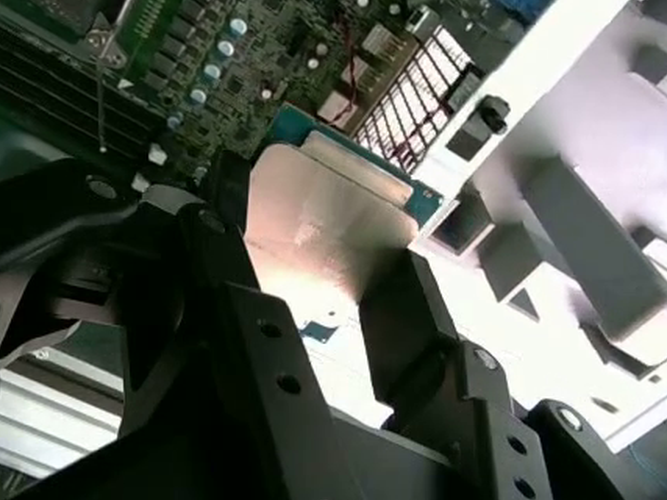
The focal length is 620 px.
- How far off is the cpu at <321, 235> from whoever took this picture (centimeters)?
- 14.8 cm
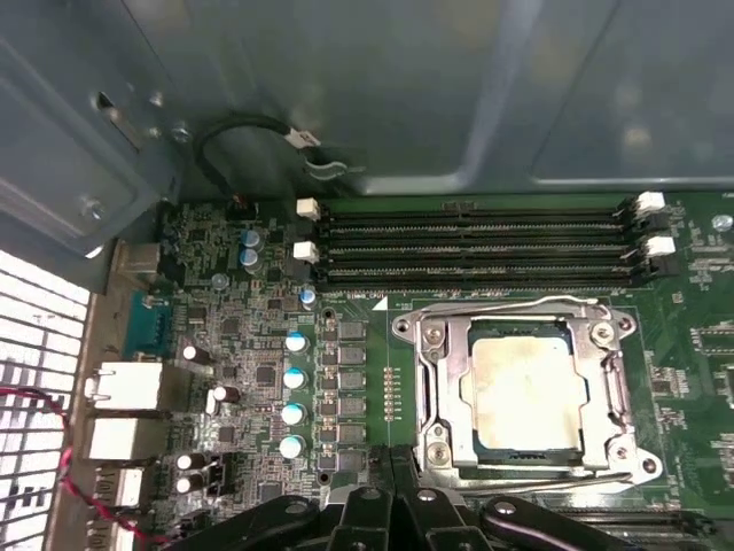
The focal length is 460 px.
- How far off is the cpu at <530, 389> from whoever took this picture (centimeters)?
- 17.8 cm
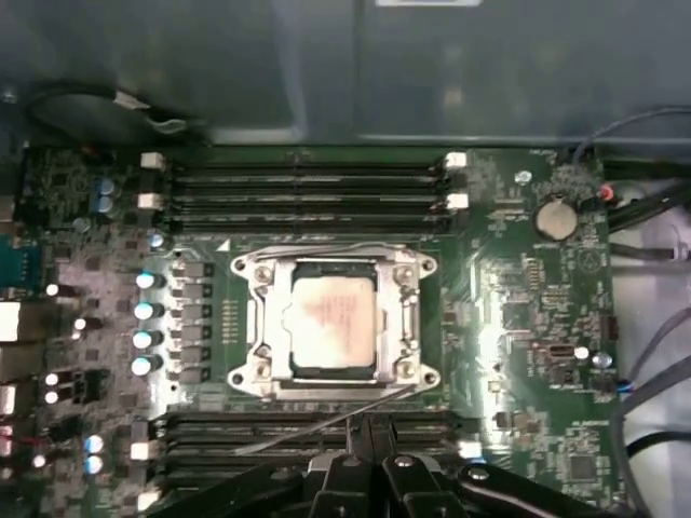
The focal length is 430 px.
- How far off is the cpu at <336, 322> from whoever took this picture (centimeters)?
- 20.6 cm
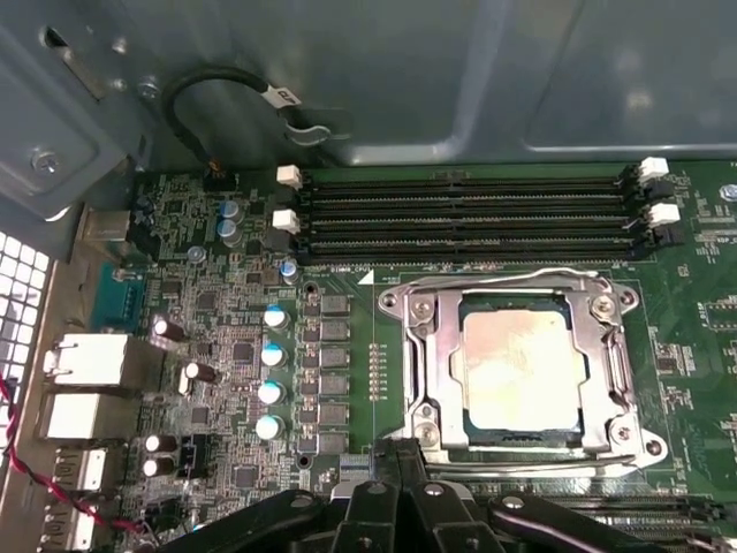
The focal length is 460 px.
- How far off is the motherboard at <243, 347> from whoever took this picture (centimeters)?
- 18.0 cm
